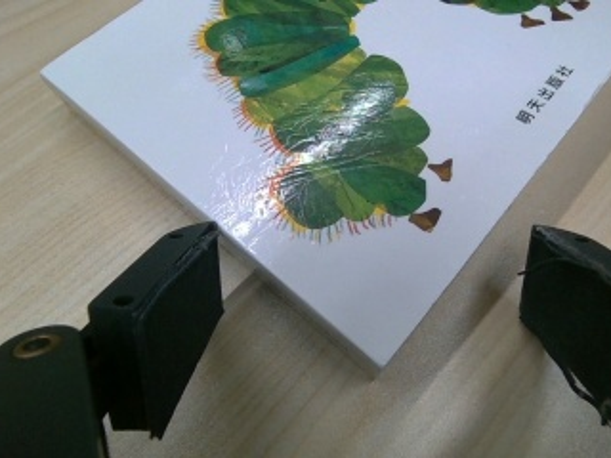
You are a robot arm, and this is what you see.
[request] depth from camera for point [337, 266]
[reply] About 8.3cm.
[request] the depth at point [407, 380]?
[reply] About 9.6cm.
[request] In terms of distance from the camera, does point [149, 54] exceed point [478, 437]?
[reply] Yes.
